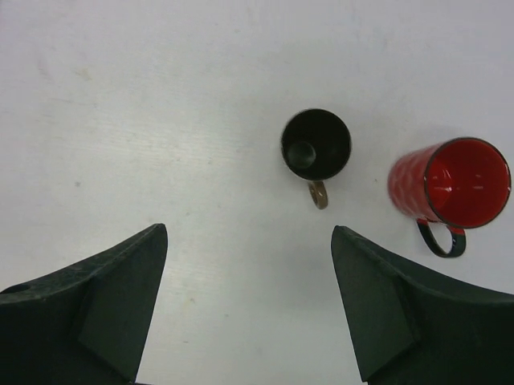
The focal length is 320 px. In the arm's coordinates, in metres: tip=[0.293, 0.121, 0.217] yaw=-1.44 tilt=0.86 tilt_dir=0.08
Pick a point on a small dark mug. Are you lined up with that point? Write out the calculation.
Small dark mug: at (316, 144)
Spot straight below the gripper: (243, 206)
Offset right in the image ≈ 0.081 m
Offset up in the image ≈ 0.071 m
Image right, in the arm's axes = (cos(yaw), sin(yaw)) = (cos(-1.44), sin(-1.44)) = (0.130, -0.991)
Image up, in the arm's axes = (-sin(yaw), cos(yaw)) = (0.991, 0.130)
Move = offset right × image right + offset up × image up = 0.081 × (0.130, -0.991) + 0.071 × (0.991, 0.130) = (0.081, -0.071) m
Goal = tip + move = (0.293, 0.121) + (0.081, -0.071) = (0.374, 0.050) m
Distance to move = √(0.081² + (-0.071)²) = 0.108 m
Lined up (within 0.02 m)? 0.108 ≥ 0.02, so no
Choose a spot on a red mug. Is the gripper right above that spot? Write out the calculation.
Red mug: at (450, 183)
Spot straight below the gripper: (243, 206)
Offset right in the image ≈ 0.241 m
Offset up in the image ≈ 0.030 m
Image right, in the arm's axes = (cos(yaw), sin(yaw)) = (cos(-1.44), sin(-1.44)) = (0.130, -0.991)
Image up, in the arm's axes = (-sin(yaw), cos(yaw)) = (0.991, 0.130)
Move = offset right × image right + offset up × image up = 0.241 × (0.130, -0.991) + 0.030 × (0.991, 0.130) = (0.061, -0.235) m
Goal = tip + move = (0.293, 0.121) + (0.061, -0.235) = (0.354, -0.114) m
Distance to move = √(0.061² + (-0.235)²) = 0.243 m
Lined up (within 0.02 m)? 0.243 ≥ 0.02, so no
